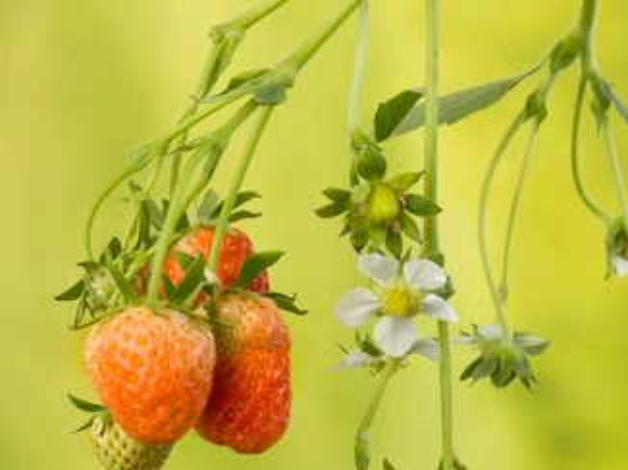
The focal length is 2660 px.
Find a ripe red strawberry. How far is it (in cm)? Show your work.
Position in the image: (249, 376)
Opposite edges: (245, 451), (253, 297)
Size in pixels = √((253 − 245)² + (451 − 297)²) = 154 px
Actual size ≈ 3.4 cm
Depth = focal length × actual size / size in pixels = 2660 × 3.4 / 154 = 58.7 cm
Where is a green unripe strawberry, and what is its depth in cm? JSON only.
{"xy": [126, 451], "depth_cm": 59.4}
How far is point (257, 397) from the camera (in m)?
0.59
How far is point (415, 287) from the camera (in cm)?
58.8
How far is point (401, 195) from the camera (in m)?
0.57
